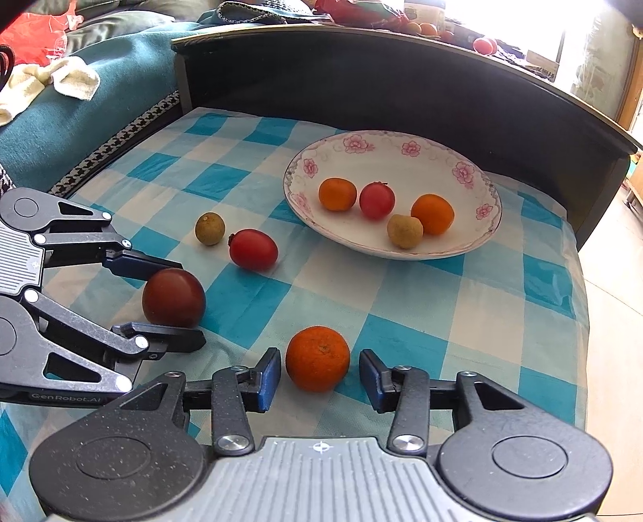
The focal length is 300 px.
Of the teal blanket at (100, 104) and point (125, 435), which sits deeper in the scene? The teal blanket at (100, 104).
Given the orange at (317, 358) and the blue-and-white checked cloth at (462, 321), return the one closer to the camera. The orange.
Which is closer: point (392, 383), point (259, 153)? Point (392, 383).
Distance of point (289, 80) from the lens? 0.30m.
